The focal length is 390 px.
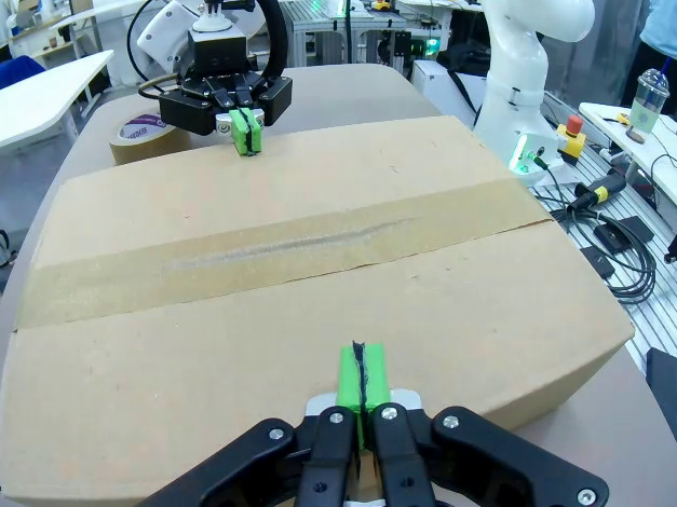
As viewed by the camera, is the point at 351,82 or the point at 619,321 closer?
the point at 619,321

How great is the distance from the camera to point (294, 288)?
0.199 meters

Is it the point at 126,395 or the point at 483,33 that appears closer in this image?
the point at 126,395

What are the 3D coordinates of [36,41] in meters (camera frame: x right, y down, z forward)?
(-2.753, -1.953, 2.396)

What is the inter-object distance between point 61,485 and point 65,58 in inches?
150.74

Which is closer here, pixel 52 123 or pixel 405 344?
pixel 405 344

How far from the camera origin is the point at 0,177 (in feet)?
6.668

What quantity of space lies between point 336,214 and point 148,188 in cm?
14.1

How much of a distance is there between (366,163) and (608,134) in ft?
2.813

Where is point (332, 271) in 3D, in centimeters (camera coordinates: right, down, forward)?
(-0.3, 0.9, 20.7)

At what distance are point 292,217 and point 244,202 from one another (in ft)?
0.119

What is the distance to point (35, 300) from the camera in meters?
0.185

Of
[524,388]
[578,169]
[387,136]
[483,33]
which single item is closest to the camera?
[524,388]

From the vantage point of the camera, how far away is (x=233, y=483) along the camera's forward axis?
79 mm

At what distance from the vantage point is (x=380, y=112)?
57.4 centimetres

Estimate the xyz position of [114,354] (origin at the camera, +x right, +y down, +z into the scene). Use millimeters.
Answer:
(-109, 49, 166)

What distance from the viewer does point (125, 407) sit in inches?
5.80

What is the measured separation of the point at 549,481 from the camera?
0.068 m

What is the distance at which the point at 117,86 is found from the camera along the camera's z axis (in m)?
3.039

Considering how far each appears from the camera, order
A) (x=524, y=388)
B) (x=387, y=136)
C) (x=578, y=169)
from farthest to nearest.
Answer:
(x=578, y=169) > (x=387, y=136) > (x=524, y=388)

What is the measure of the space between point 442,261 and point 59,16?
3951 millimetres

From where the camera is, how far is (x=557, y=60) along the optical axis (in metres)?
2.915

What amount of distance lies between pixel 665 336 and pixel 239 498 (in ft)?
2.165
